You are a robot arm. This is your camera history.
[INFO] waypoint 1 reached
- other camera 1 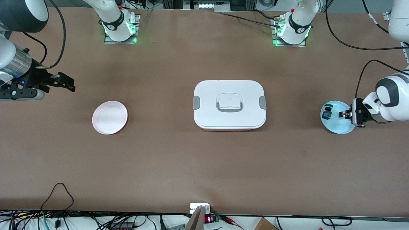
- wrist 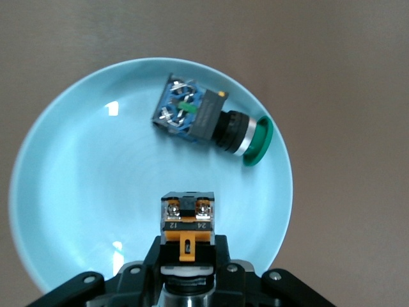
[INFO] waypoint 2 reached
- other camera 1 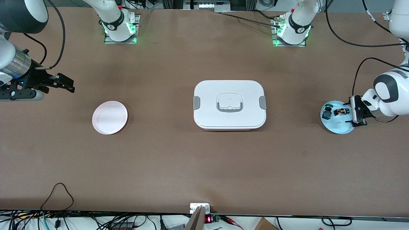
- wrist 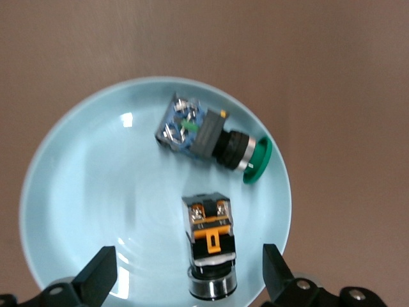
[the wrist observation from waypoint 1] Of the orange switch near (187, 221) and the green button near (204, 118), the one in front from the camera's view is the orange switch.
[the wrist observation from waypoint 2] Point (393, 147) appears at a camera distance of 23.1 cm.
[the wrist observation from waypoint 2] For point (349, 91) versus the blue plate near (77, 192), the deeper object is point (349, 91).
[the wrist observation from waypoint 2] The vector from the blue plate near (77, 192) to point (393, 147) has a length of 27.6 cm.
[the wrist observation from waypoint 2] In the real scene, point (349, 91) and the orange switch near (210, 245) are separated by 18.3 cm, point to point.
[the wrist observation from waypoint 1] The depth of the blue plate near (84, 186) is 16.6 cm.
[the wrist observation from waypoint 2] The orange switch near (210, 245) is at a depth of 16.1 cm.
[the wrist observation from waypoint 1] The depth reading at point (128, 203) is 17.3 cm.
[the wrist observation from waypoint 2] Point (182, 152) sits 17.7 cm from the camera.
